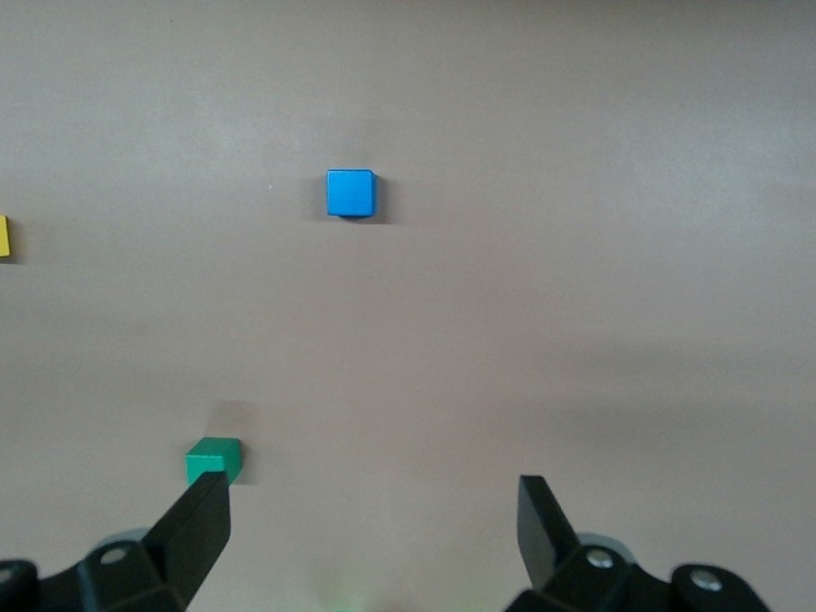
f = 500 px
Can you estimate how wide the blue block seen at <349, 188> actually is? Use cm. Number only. 5.3
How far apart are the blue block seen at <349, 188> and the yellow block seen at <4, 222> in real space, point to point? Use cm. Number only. 44.3
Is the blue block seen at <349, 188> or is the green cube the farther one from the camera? green cube
